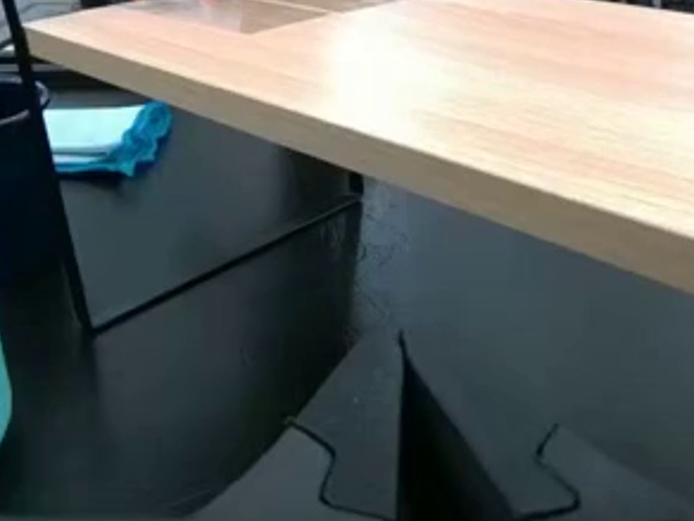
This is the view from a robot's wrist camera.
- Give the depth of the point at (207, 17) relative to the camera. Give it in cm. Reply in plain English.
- Measured from the camera, the point at (207, 17) is 31.7cm away.
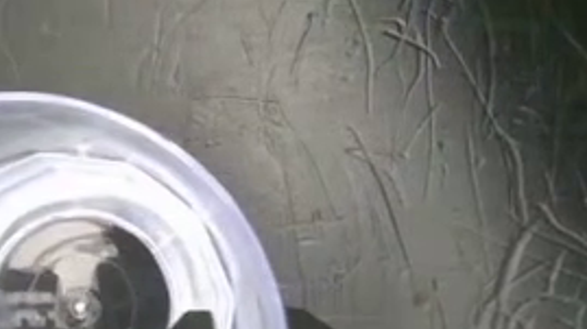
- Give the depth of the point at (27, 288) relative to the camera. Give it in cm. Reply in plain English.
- Measured from the camera, the point at (27, 288) is 14.8cm away.
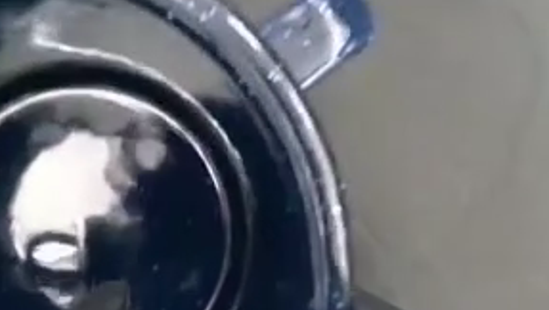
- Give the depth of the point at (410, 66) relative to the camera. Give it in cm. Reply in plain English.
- Measured from the camera, the point at (410, 66) is 20.0cm away.
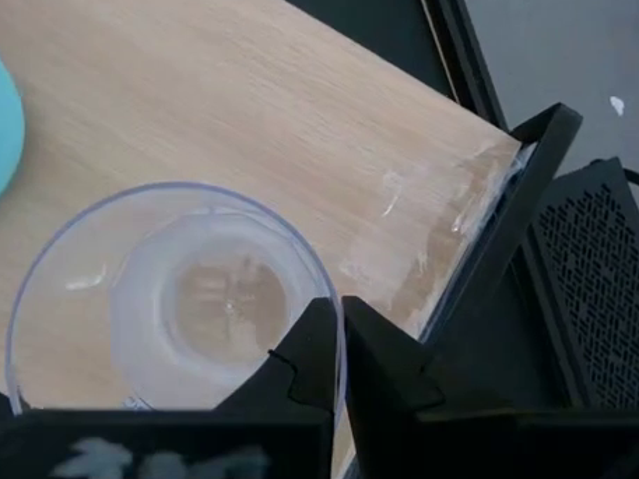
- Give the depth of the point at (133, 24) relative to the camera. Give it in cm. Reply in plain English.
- Measured from the camera, the point at (133, 24) is 18.2cm away.
